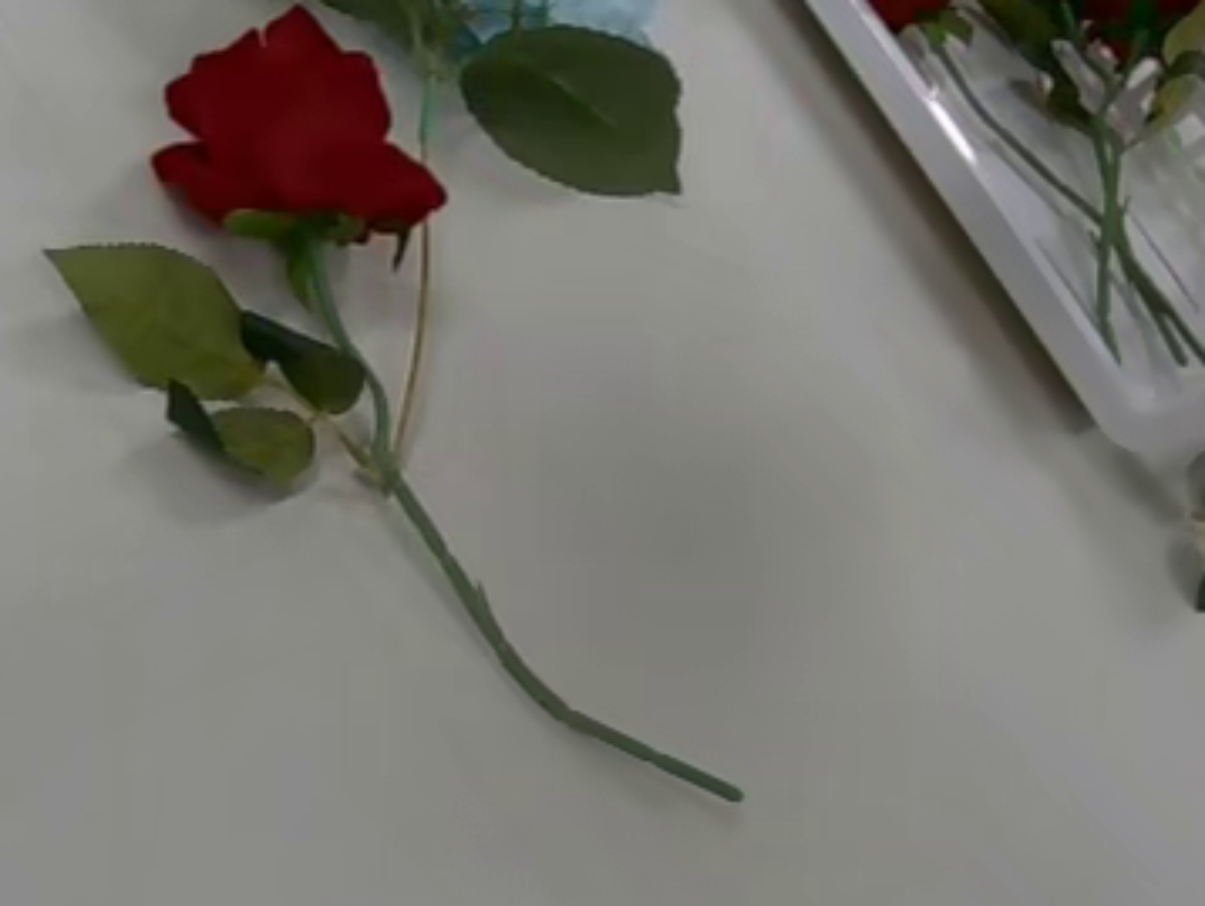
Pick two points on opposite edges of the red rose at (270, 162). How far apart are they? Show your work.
Actual size ≈ 7.5 cm
Edge pixels: (190, 207), (385, 100)
Size in pixels = sqrt((385 - 190)^2 + (207 - 100)^2) = 222 px
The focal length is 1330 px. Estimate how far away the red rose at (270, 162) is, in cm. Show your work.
Depth = focal length * actual size / size in pixels = 1330 * 7.5 / 222 = 44.9 cm
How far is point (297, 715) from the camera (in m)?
0.398
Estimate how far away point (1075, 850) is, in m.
0.526
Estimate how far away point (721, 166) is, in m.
0.615
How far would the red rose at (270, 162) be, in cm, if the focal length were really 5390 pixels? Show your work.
Depth = focal length * actual size / size in pixels = 5390 * 7.5 / 222 = 182.1 cm
